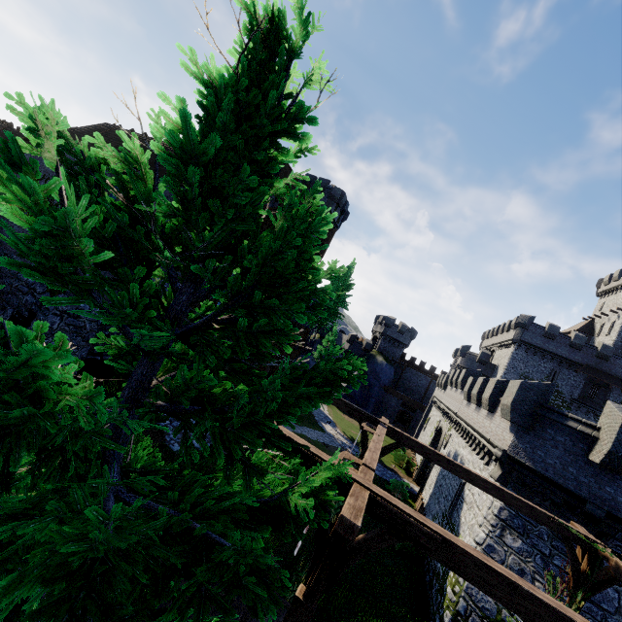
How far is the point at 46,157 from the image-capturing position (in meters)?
1.36

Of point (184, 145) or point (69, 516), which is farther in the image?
point (184, 145)

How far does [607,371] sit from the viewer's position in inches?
1526

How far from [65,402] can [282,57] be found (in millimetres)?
2531

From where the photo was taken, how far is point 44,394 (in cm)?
122

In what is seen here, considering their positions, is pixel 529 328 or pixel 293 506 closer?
pixel 293 506

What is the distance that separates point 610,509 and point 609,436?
2405mm

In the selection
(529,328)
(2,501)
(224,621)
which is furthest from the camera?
(529,328)

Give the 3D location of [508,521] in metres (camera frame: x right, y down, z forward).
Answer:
(8.15, 8.67, 12.81)

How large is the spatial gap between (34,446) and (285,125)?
2.40 metres

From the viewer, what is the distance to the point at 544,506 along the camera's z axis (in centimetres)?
1209

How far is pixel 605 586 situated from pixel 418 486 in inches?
998

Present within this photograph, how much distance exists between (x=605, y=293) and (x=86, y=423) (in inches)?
2801

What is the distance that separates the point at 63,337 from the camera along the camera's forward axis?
2.27 metres

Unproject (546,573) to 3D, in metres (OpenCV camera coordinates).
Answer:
(6.55, 7.31, 8.65)

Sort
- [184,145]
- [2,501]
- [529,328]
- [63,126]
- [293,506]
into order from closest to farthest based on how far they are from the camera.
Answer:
[2,501]
[63,126]
[184,145]
[293,506]
[529,328]

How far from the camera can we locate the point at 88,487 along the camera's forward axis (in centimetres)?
157

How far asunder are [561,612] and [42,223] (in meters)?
6.30

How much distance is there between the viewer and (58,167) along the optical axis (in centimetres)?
145

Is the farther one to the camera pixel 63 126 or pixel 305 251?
pixel 305 251

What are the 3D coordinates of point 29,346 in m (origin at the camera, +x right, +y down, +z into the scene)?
(-0.91, 0.11, 1.01)

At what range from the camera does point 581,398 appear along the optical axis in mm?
39625

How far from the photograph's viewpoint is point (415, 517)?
4.39 meters
